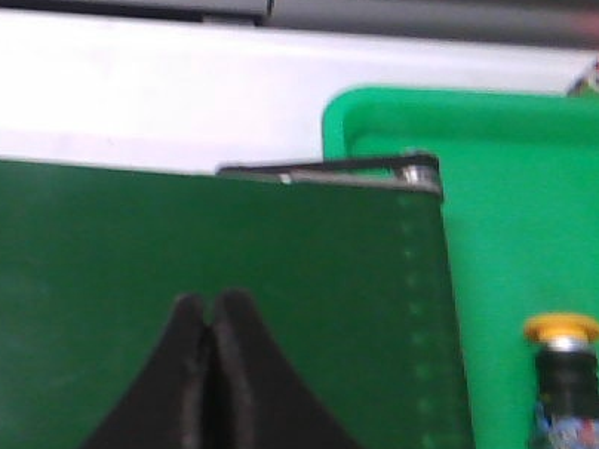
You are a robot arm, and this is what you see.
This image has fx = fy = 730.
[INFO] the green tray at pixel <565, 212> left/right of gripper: right
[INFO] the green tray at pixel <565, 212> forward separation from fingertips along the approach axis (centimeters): 31.4
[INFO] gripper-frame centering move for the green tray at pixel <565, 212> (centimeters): right: 21.3, down: 12.3
